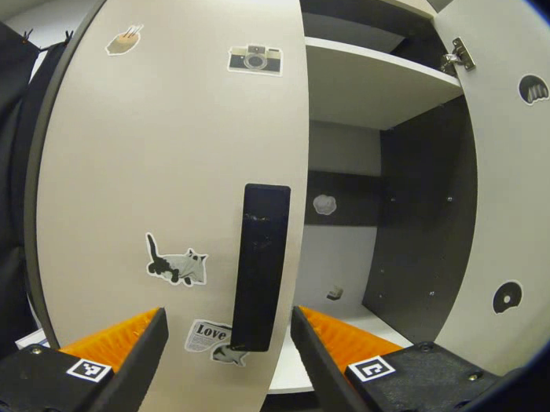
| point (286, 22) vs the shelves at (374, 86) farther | The shelves at (374, 86) |
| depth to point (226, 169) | 19.3 centimeters |
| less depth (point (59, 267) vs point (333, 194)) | Point (59, 267) |
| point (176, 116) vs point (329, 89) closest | Point (176, 116) |
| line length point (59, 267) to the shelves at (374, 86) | 47.0 centimeters |
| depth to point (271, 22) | 19.6 centimeters |
